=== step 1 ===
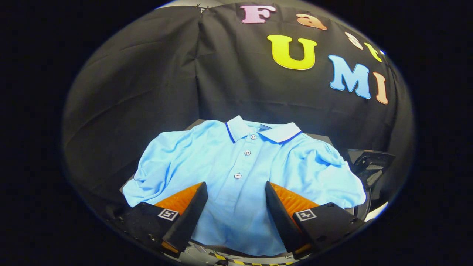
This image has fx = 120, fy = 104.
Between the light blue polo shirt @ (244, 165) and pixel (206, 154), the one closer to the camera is the light blue polo shirt @ (244, 165).
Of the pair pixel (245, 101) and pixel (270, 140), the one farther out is pixel (245, 101).
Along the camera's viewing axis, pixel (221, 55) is 57.0 cm out.
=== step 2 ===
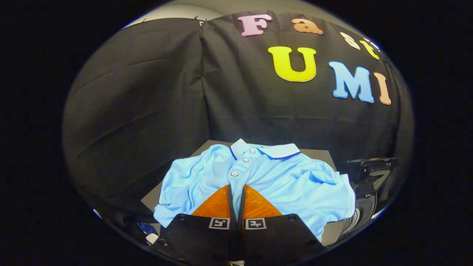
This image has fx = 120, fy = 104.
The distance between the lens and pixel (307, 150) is 30.0 cm.
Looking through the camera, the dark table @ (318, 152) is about 28.2 cm away.
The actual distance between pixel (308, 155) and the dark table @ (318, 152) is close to 4.0 cm.
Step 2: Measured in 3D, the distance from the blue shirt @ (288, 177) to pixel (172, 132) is 69.3 cm.
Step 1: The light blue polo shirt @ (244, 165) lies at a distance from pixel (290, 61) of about 75.8 cm.
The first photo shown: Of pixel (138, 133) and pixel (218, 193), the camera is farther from pixel (138, 133).
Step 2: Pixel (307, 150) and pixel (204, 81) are 75.2 cm apart.
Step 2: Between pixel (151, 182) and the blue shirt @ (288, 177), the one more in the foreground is the blue shirt @ (288, 177).
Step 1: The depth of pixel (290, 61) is 55.1 cm.
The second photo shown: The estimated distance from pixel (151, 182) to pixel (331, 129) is 130.0 cm.
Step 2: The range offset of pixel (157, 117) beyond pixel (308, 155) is 29.3 cm.
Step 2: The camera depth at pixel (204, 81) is 70.3 cm.
